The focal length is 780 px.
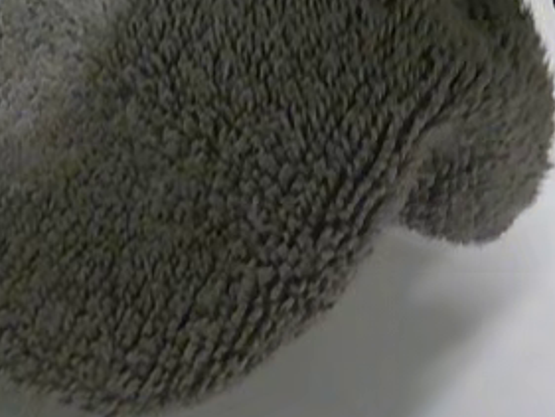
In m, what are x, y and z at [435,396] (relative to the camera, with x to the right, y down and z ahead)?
(0.042, 0.049, 0.201)

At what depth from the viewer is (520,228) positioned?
273mm

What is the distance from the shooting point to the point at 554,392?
22.4cm

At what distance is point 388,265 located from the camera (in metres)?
0.228

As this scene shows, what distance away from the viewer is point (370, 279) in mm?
221

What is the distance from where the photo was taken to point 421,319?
219mm

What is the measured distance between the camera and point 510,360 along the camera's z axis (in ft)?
0.736

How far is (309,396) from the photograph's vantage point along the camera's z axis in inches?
7.24

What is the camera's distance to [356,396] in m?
0.190

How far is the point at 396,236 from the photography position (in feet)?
0.785
